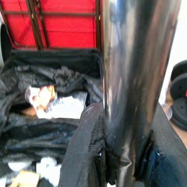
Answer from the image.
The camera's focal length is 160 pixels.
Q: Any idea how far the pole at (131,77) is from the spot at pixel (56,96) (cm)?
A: Roughly 69.4 cm in a straight line.
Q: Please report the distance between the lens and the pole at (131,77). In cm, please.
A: Approximately 6.8 cm.
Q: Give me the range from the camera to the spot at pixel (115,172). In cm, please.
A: The spot at pixel (115,172) sits about 6.7 cm away.
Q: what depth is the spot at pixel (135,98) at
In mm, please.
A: Roughly 72 mm from the viewpoint.
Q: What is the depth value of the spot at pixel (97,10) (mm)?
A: Roughly 859 mm from the viewpoint.
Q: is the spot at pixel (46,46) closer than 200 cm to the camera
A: yes
